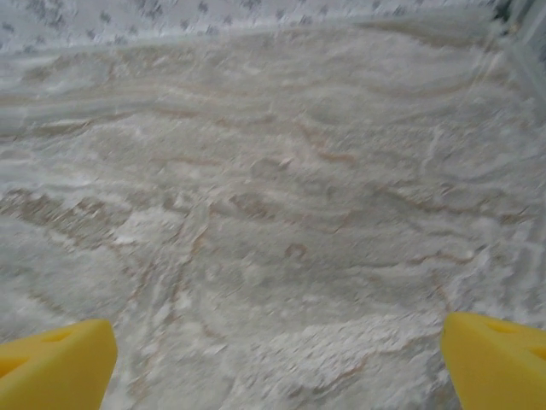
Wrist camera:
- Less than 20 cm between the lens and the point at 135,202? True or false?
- false
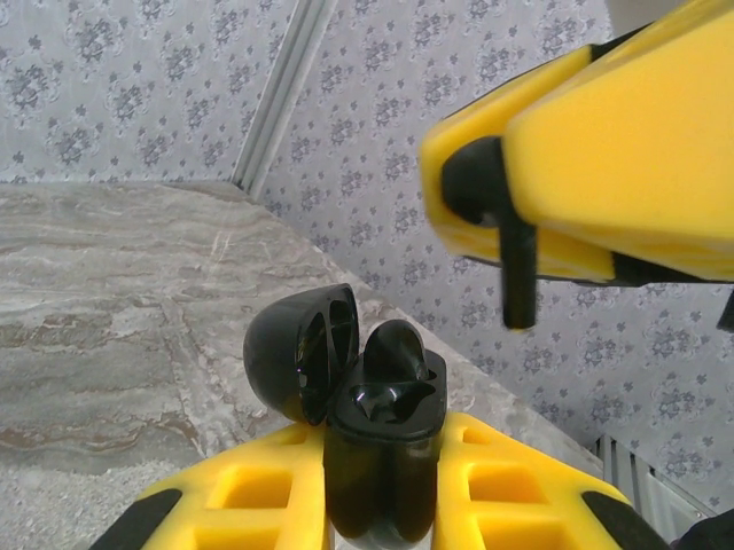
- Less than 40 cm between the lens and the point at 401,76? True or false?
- false
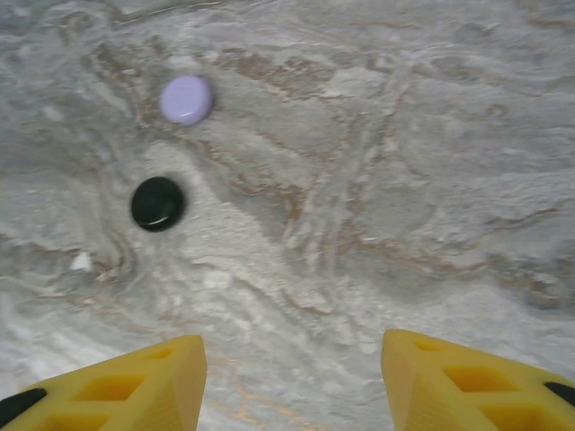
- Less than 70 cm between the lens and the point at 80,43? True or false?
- true
